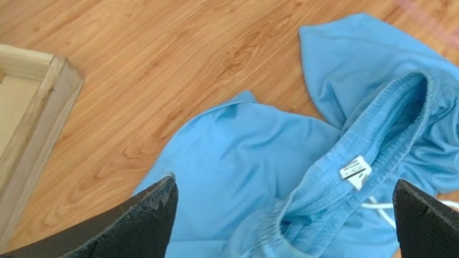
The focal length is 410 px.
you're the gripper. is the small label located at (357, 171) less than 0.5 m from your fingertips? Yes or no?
yes
